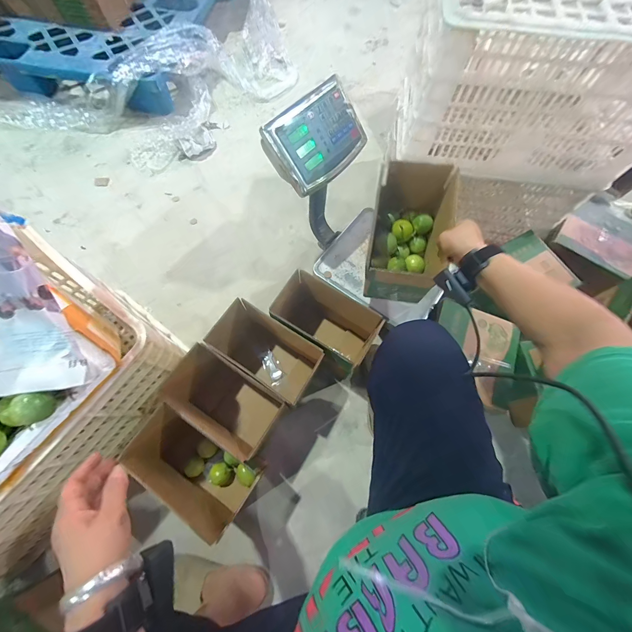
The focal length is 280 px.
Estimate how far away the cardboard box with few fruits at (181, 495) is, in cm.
62.5
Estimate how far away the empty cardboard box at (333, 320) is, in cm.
74.1
